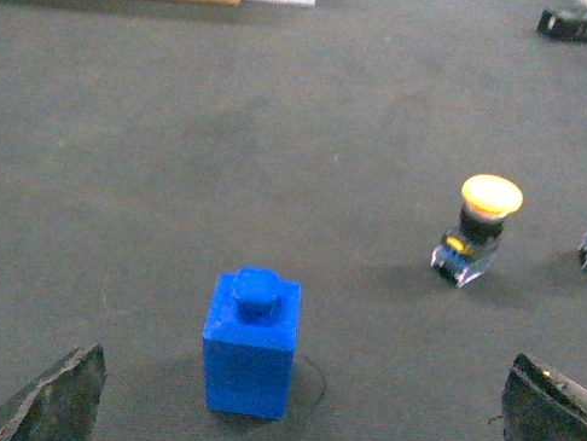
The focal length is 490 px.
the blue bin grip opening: 45 mm.
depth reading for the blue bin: 240 mm.
